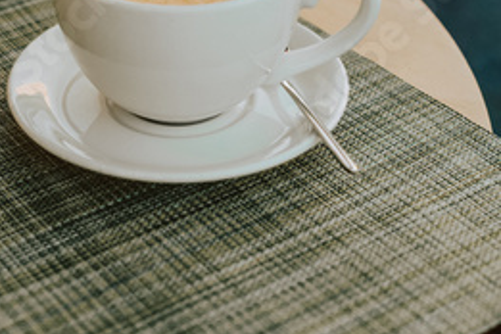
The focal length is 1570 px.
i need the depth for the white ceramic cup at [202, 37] About 653 millimeters.
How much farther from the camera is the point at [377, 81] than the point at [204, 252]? About 110 millimeters.
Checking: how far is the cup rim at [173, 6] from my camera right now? About 647 millimeters.
